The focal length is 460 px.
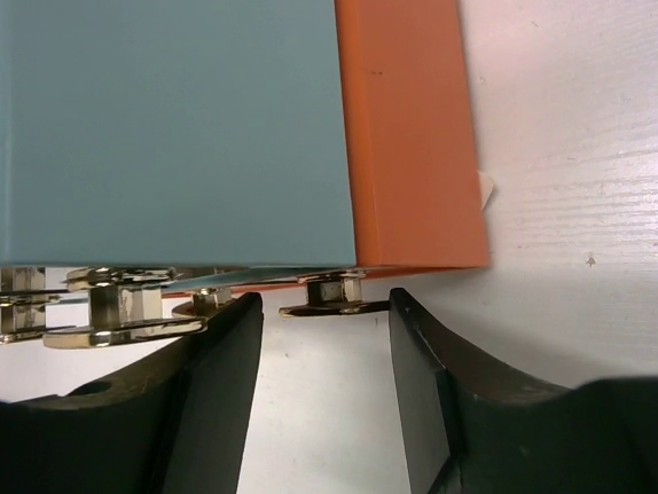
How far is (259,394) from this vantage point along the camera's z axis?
24.5 centimetres

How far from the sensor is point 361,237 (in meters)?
0.106

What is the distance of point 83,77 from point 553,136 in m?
0.138

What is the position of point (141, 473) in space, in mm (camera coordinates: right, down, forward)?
(-26, 31, 63)

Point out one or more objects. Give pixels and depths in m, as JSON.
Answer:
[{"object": "brass handle", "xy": [321, 306], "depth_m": 0.145}]

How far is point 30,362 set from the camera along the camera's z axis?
1.742 ft

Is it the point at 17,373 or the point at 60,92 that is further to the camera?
the point at 17,373

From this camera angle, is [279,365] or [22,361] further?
[22,361]

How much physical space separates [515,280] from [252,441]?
0.170 m

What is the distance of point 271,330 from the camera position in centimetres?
24.0

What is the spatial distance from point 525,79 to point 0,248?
15.7cm

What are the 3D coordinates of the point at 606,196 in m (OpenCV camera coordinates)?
(0.085, -0.015, 0.136)

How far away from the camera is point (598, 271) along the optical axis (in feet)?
0.447

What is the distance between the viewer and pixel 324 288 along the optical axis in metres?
0.144

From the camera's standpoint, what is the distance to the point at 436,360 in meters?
0.086

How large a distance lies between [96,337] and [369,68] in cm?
8.7

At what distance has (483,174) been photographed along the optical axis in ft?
0.522

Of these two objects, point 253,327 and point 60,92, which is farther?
point 253,327
